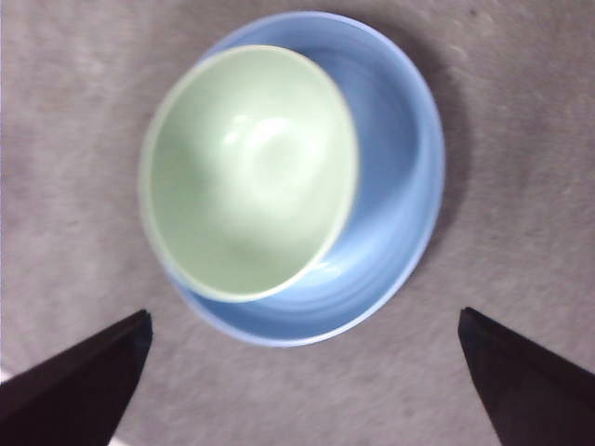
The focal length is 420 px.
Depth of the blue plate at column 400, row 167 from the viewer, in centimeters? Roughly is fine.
25

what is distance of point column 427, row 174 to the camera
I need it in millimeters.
231

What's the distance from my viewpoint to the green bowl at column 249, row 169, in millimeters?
293

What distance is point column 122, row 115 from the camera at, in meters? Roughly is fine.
0.35

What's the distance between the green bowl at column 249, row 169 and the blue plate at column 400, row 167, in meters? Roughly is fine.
0.10

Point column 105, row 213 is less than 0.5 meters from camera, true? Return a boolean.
true

